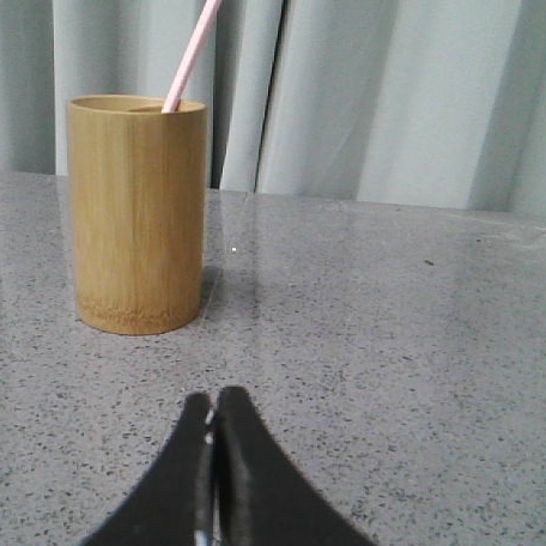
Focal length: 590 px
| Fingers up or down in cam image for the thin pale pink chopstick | up |
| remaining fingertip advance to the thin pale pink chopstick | 285 millimetres |
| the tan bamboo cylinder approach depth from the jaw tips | 210 millimetres |
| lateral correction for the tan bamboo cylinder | left |
